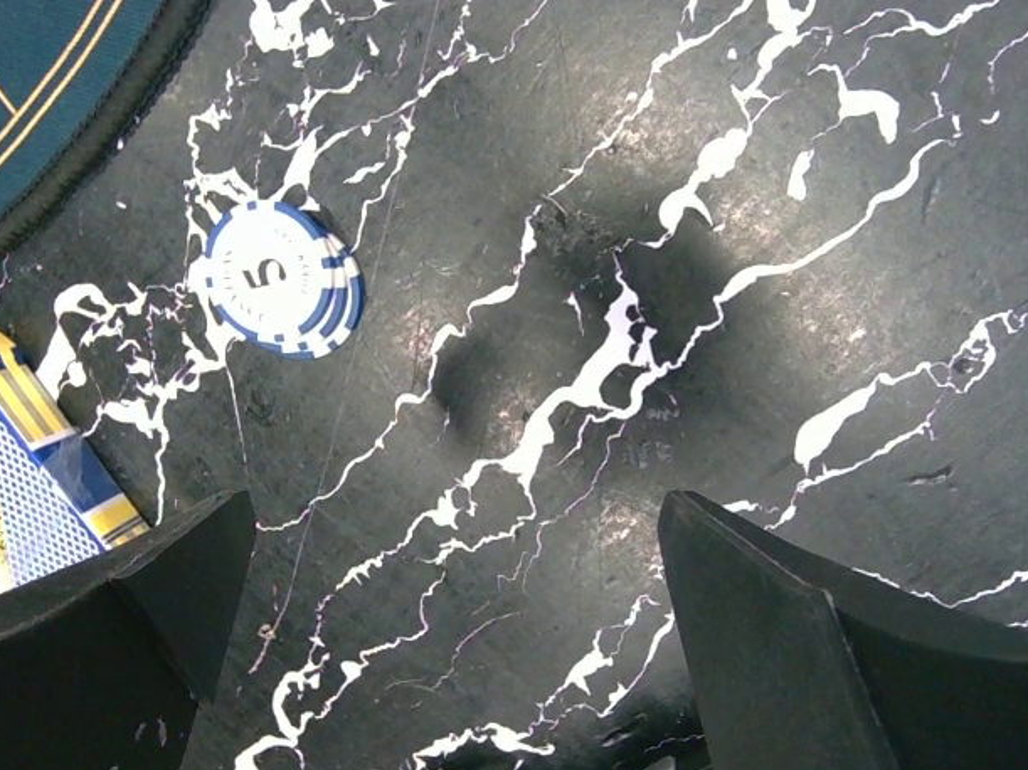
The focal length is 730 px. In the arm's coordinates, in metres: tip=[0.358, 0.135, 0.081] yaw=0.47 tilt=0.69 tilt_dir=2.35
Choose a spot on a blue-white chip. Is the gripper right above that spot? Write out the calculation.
Blue-white chip: at (271, 273)
Going straight down, the gripper lands at: (508, 427)
Offset right in the image ~ -0.066 m
Offset up in the image ~ 0.044 m
Image right, in the arm's axes = (cos(yaw), sin(yaw)) = (cos(0.47), sin(0.47)) = (0.892, 0.453)
Image up, in the arm's axes = (-sin(yaw), cos(yaw)) = (-0.453, 0.892)
Move = offset right * image right + offset up * image up = -0.066 * (0.892, 0.453) + 0.044 * (-0.453, 0.892) = (-0.079, 0.009) m
New position = tip + move = (0.358, 0.135) + (-0.079, 0.009) = (0.279, 0.144) m
Length of the move = sqrt((-0.079)**2 + 0.009**2) = 0.080 m
Lined up (within 0.02 m)? 0.080 >= 0.02, so no
